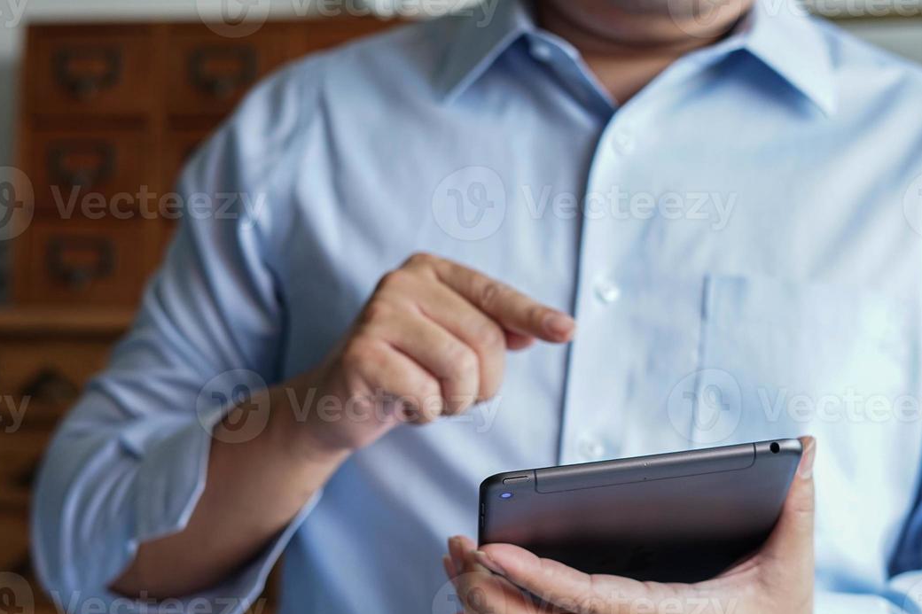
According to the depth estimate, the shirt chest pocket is 32.7 inches from the camera.
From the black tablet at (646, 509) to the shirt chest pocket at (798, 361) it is 6.7 inches.
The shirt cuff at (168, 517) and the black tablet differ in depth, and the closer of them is the black tablet.
